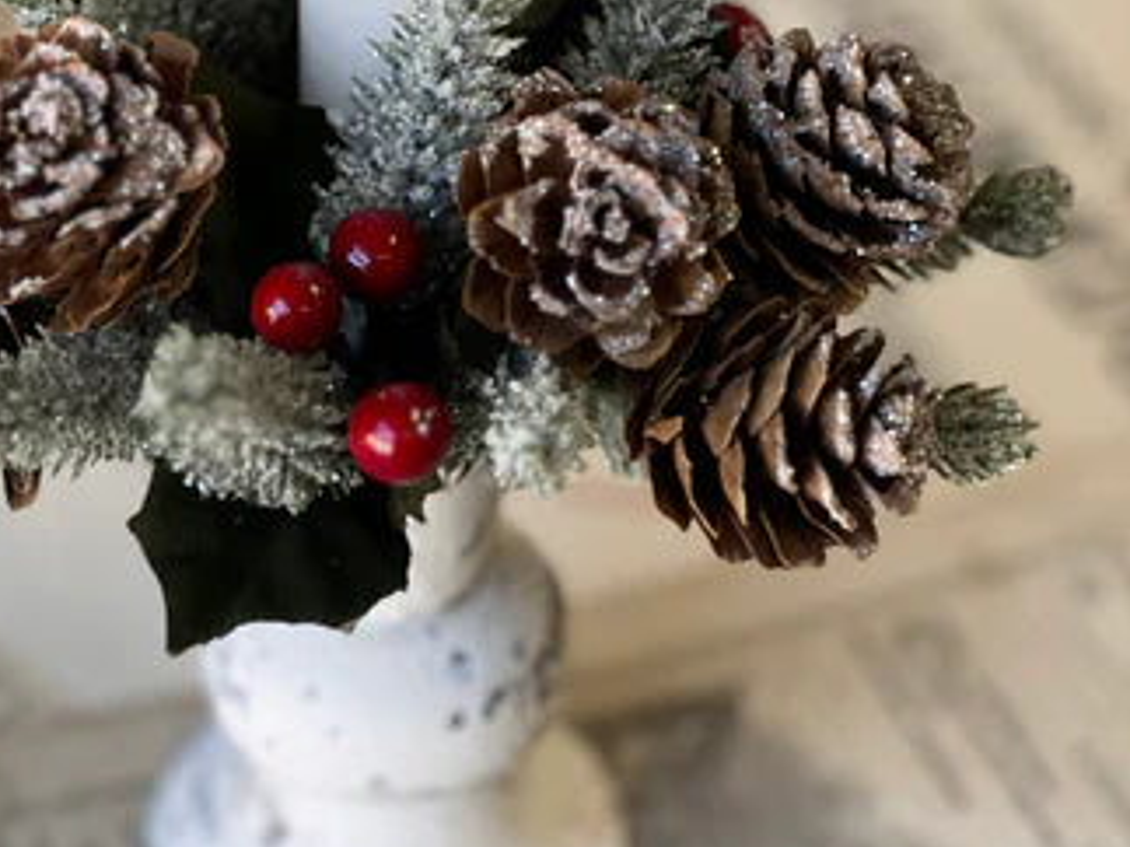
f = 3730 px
Q: Is the evergreen sprig at (432,85) less than 20 centimetres away from where the picture was taken? Yes or no?
A: No.
Q: Verify: the point at (757,278) has smaller depth from the camera than the point at (1114,376). Yes or no?
A: Yes.
Q: Not the pixel distance, the real one: how far is the point at (1114,376) from the evergreen sprig at (432,85)?
A: ~21.0 centimetres.
Q: Going by depth from the camera, is the distressed white holder at (397,789) the nearer one relative to the pine cone at (78,169)? Yes or no?
A: No.
Q: Give an estimate of the distance between the distressed white holder at (397,789) and the pine cone at (78,169).
A: ~10.7 centimetres.
